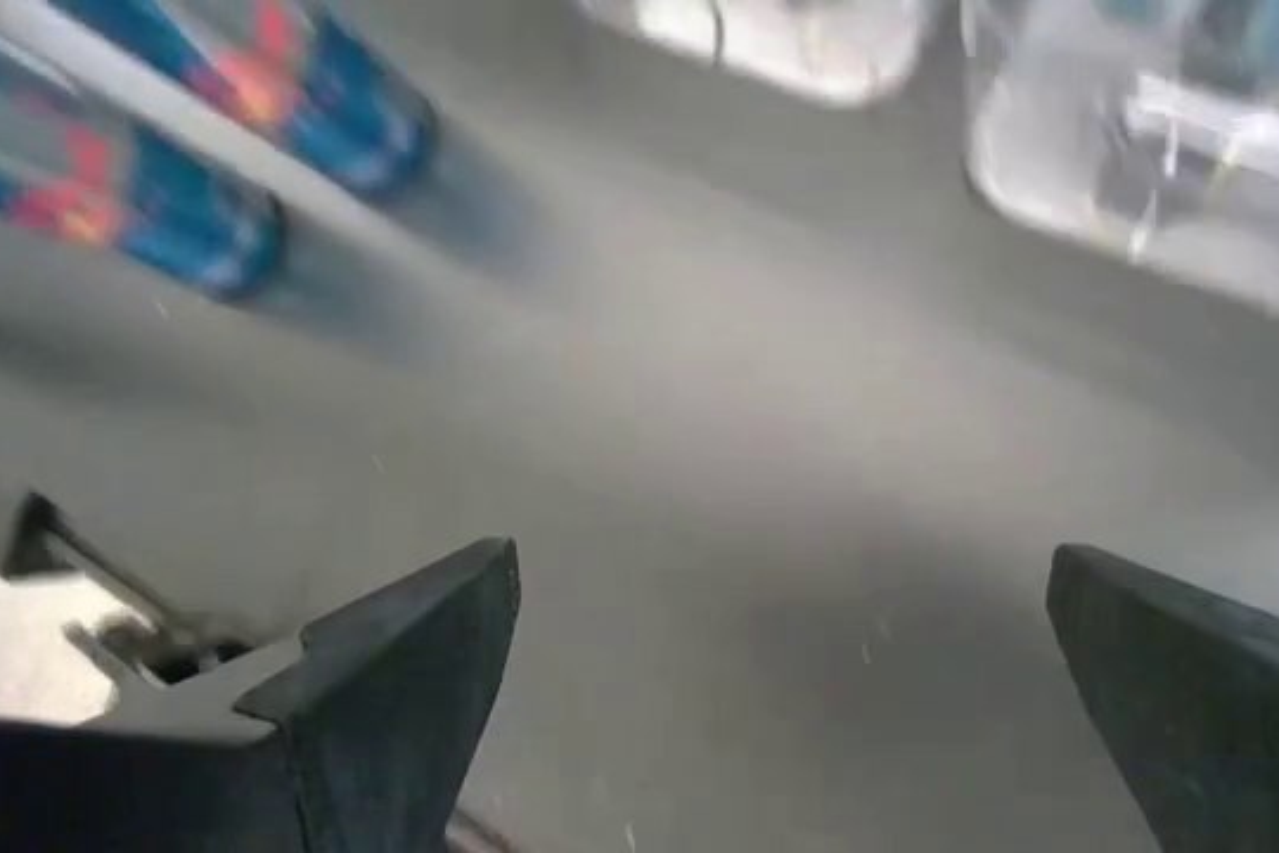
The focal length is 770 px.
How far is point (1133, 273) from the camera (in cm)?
24.4
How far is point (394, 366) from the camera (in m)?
0.30
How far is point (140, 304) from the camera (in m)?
0.34
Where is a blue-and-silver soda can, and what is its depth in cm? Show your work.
Pixel: (65, 167)
Edge pixels: (58, 236), (126, 117)
Size in the image = √((126 − 58)² + (236 − 117)²) = 137 px
Real size ≈ 4.5 cm
Depth = focal length × real size / size in the image = 770 × 4.5 / 137 = 25.3 cm
